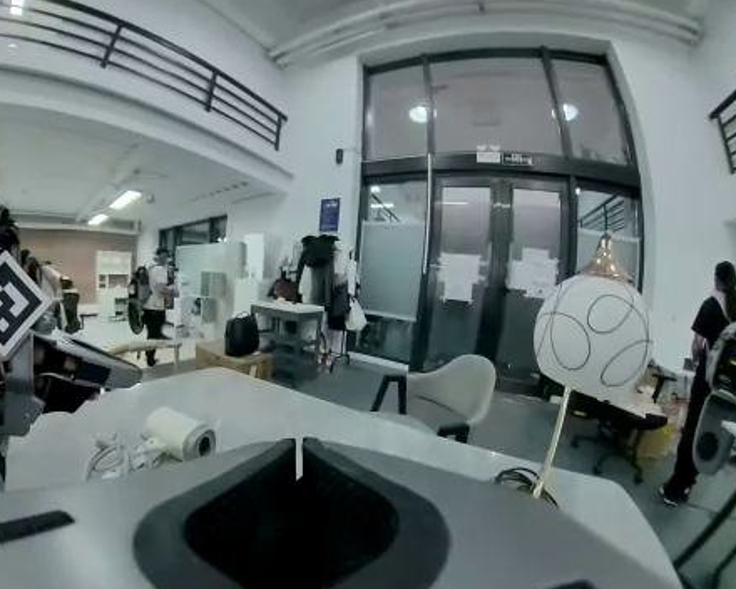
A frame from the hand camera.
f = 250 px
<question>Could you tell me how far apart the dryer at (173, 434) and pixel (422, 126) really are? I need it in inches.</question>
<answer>154.5</answer>
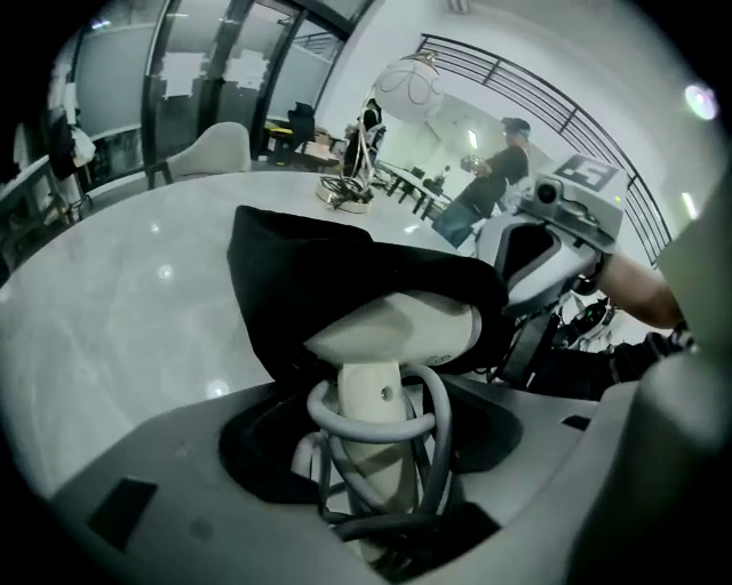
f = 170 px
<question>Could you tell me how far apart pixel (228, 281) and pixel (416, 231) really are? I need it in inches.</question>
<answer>20.4</answer>
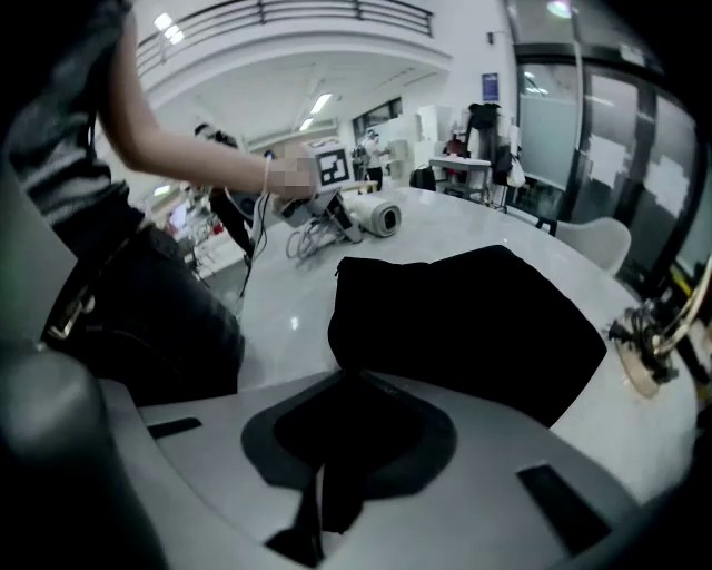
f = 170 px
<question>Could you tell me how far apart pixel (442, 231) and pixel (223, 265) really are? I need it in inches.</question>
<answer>123.3</answer>
